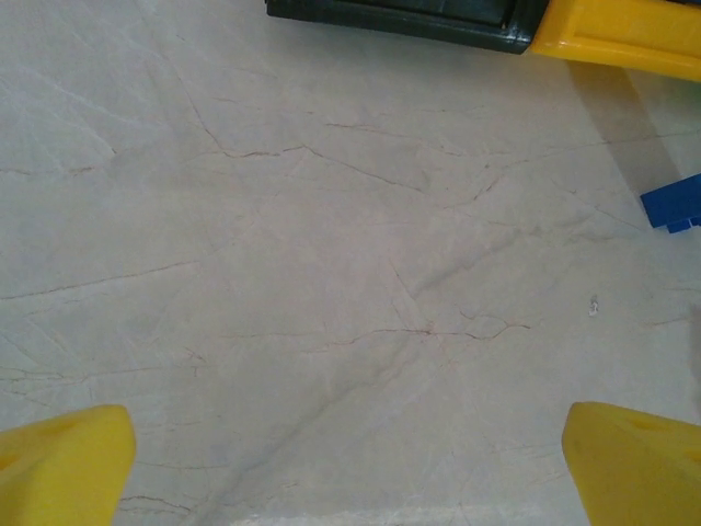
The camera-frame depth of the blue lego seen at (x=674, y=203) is 0.21 m.
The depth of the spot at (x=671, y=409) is 0.21 m.
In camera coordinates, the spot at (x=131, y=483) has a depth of 0.17 m.
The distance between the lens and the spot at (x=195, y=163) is 0.19 m.
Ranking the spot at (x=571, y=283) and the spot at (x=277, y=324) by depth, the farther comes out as the spot at (x=571, y=283).
